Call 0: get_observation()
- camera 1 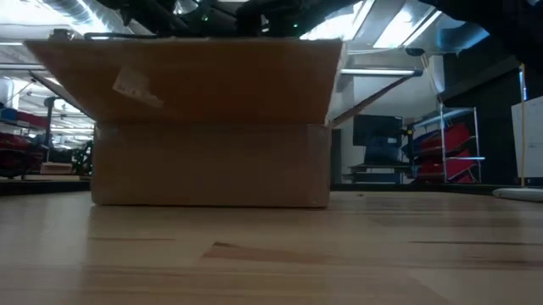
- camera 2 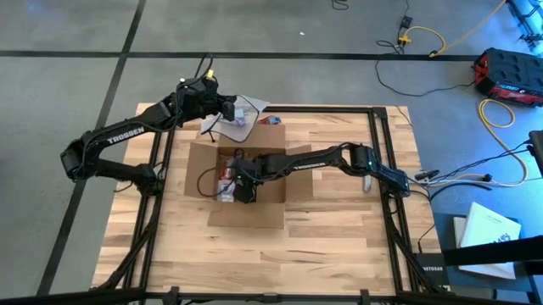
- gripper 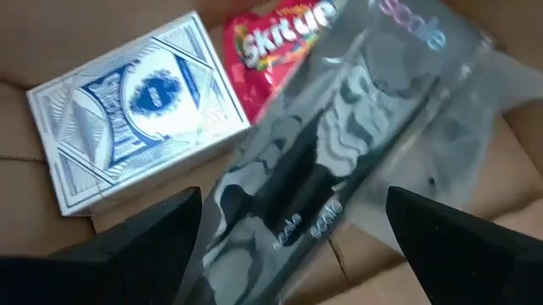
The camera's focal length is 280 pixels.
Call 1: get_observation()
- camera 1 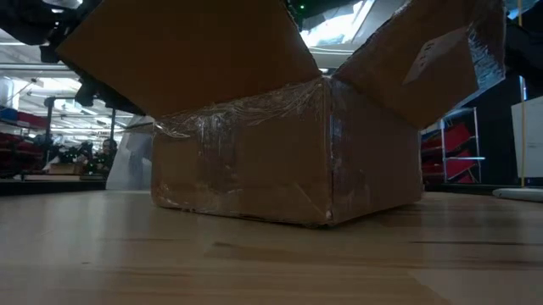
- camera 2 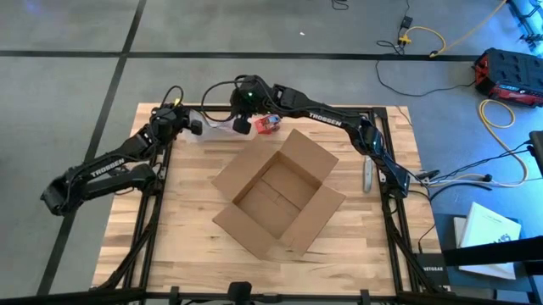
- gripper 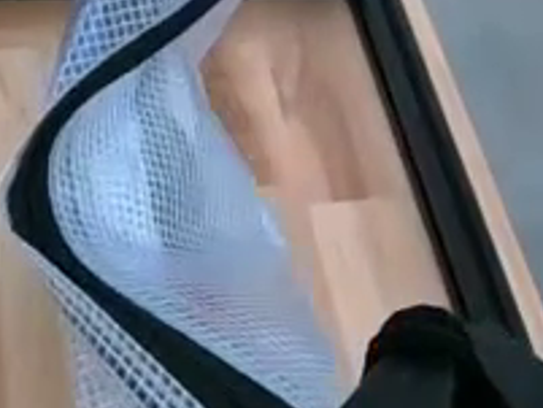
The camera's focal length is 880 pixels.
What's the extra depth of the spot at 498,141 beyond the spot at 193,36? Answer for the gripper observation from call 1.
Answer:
Close to 1.226 m.
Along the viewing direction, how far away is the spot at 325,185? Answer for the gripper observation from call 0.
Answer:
Roughly 0.125 m from the viewpoint.
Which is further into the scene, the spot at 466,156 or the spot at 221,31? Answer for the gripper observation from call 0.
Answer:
I think the spot at 221,31.
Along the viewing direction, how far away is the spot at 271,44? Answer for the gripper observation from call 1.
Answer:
Estimated at 0.446 m.
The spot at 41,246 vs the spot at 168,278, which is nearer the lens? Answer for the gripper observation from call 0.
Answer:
The spot at 168,278 is nearer.
